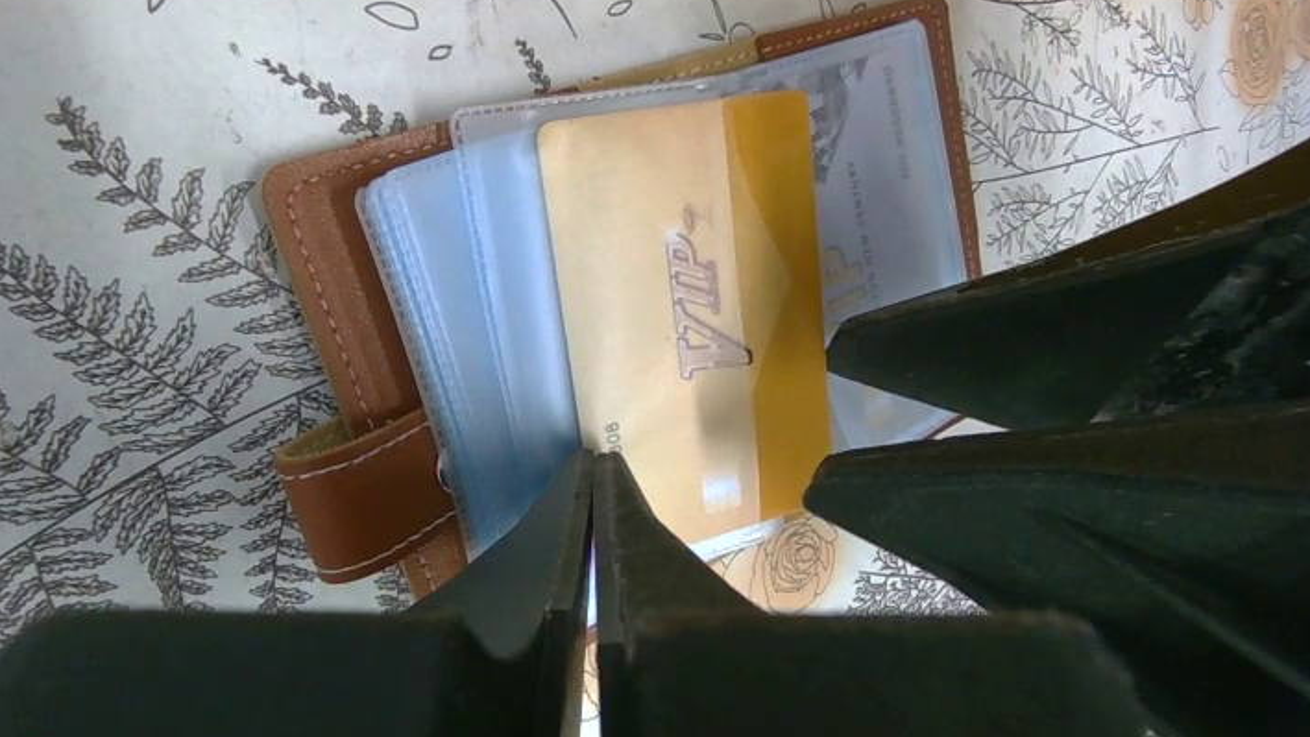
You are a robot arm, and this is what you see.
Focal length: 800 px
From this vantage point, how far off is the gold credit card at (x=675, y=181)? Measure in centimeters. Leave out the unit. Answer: 14.5
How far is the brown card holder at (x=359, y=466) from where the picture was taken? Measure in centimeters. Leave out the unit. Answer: 11.8
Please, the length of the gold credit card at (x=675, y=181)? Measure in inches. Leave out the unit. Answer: 3.3
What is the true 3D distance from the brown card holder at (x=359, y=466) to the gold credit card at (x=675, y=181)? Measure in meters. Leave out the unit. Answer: 0.074
